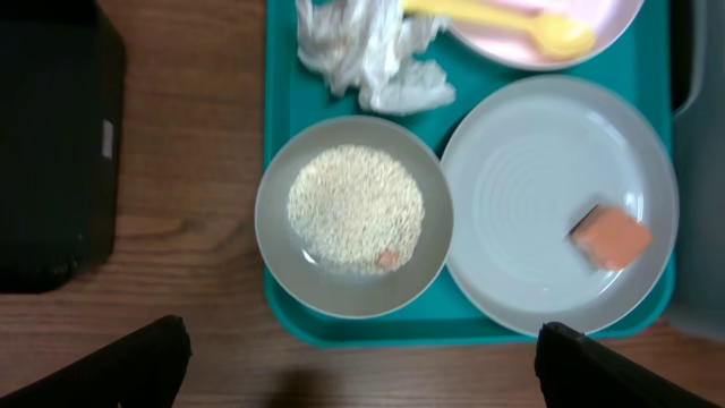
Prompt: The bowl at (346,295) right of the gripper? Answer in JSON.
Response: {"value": false}

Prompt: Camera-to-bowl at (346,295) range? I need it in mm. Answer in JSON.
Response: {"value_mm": 236}

